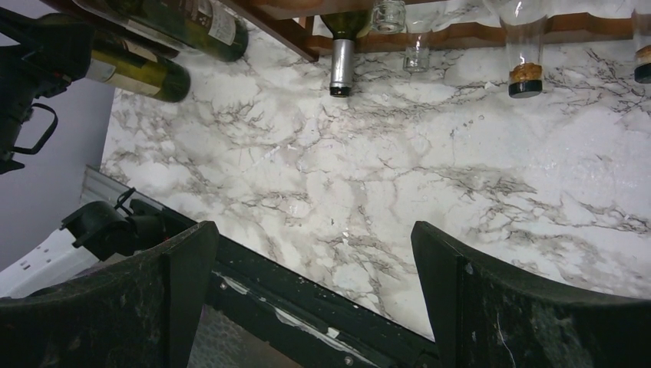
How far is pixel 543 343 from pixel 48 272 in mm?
609

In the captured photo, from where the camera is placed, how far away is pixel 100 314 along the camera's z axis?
72 millimetres

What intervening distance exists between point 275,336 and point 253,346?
49mm

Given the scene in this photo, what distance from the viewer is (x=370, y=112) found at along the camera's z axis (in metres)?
0.445

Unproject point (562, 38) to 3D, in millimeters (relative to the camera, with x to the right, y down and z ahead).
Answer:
(237, -149, 332)

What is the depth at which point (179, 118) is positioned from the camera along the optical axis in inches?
24.42

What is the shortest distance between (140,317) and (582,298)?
0.101 metres

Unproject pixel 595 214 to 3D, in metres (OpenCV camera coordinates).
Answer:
(0.271, 0.029, 0.332)

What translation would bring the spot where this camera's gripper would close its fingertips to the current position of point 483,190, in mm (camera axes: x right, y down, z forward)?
(184, -14, 231)

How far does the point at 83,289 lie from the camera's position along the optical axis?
0.074 meters

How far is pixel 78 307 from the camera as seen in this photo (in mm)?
66

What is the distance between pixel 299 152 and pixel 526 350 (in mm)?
446

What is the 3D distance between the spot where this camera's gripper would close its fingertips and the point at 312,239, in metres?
0.340

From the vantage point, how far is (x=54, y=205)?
72.8 cm

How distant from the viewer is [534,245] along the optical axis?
0.356 m

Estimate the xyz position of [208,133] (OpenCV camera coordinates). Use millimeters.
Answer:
(-209, -92, 584)

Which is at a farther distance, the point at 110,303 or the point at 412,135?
the point at 412,135

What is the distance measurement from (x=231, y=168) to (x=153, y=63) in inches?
8.54

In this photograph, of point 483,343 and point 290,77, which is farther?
point 290,77

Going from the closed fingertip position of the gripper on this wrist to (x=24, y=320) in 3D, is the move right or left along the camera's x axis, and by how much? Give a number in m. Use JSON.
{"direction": "left", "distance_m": 0.044}

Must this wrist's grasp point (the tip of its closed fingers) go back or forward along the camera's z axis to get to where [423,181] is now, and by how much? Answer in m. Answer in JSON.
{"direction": "forward", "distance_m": 0.263}

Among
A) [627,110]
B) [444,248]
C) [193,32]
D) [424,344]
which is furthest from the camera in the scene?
[193,32]

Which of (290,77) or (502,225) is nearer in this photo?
(502,225)

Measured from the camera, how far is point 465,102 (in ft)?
1.280

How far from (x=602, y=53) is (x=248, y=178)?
47.2 centimetres

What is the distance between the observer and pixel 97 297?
7.1 centimetres

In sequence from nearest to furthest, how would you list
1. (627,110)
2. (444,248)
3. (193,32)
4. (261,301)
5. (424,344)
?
(444,248), (627,110), (424,344), (193,32), (261,301)
